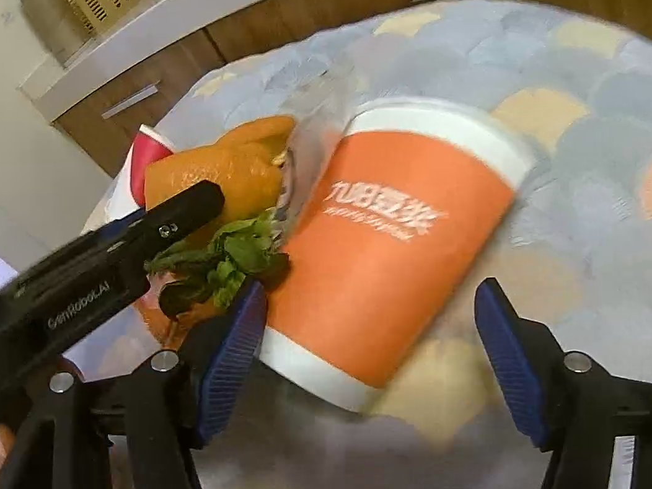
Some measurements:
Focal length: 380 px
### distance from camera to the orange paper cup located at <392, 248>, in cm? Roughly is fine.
Approx. 12 cm

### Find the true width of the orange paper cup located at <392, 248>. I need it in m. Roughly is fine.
Approx. 0.06 m

